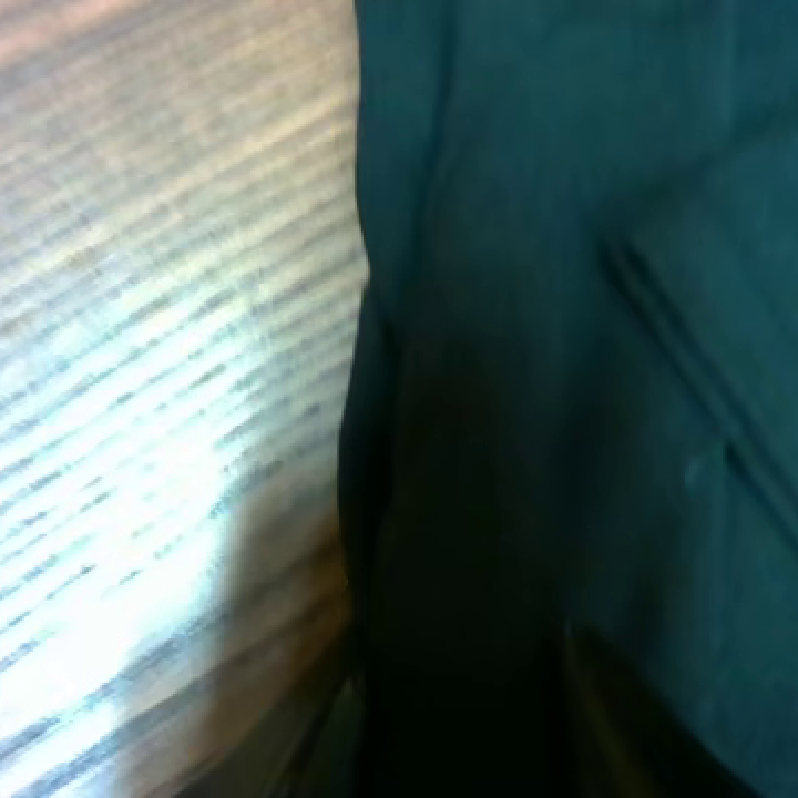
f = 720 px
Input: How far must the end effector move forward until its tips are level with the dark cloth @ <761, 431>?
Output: about 0.031 m
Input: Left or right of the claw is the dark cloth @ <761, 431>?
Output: right
